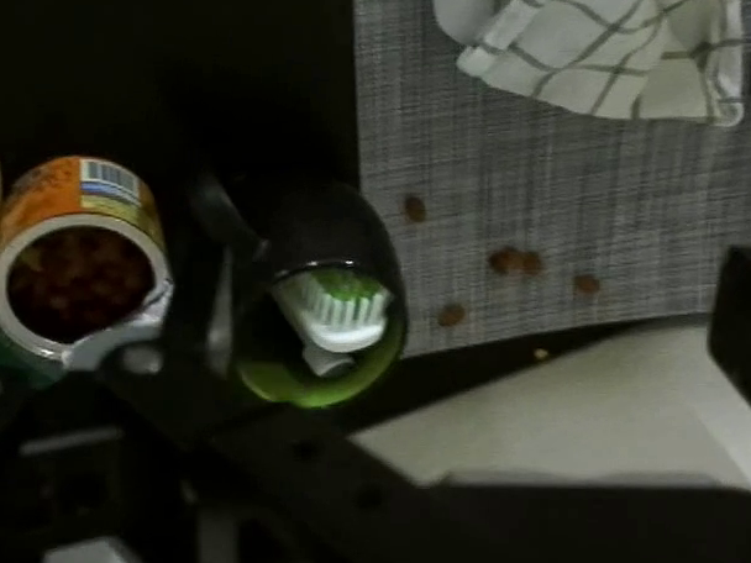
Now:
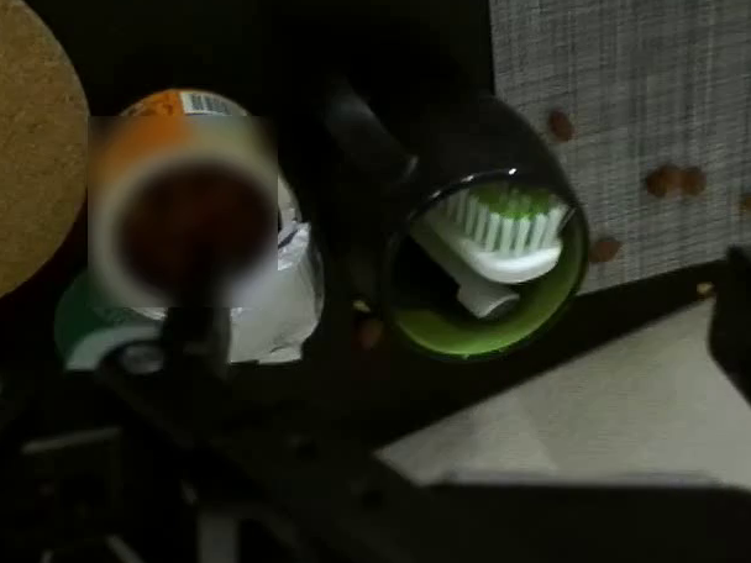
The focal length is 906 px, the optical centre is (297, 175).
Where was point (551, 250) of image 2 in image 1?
[375, 326]
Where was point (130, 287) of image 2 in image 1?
[20, 324]
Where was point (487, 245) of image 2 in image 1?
[321, 318]
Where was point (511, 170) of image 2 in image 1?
[347, 261]
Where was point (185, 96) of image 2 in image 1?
[85, 164]
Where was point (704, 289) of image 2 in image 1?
[542, 354]
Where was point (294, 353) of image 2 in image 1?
hidden
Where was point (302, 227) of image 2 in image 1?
[169, 288]
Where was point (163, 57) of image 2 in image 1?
[70, 125]
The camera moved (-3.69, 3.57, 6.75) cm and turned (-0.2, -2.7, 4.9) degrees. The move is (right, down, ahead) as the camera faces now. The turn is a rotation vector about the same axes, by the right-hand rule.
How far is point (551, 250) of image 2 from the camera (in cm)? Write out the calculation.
Same point in image 1: (375, 326)
Lens distortion: small
With the camera's turn undone = (375, 326) rotated by (0.2, 2.7, -4.9) degrees = (431, 315)
Disparity in x = 431 − 551 = -120 px
Pixels from centre = 431 − 297 = 134 px
Depth = (focal length × move right − pixels from centre × move ahead) ÷ disparity = (906 × (-3.69) − 134 × 6.75) ÷ (-120) = (-3343.14 − 904.5) ÷ (-120) = -4247.64 ÷ (-120) = 35.4 cm
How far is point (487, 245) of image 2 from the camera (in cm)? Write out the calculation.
Same point in image 1: (321, 318)
Lens distortion: small
With the camera's turn undone = (321, 318) rotated by (0.2, 2.7, -4.9) degrees = (376, 311)
Disparity in x = 376 − 487 = -111 px
Pixels from centre = 376 − 297 = 79 px
Depth = (focal length × move right − pixels from centre × move ahead) ÷ disparity = (906 × (-3.69) − 79 × 6.75) ÷ (-111) = (-3343.14 − 533.25) ÷ (-111) = -3876.39 ÷ (-111) = 34.9 cm
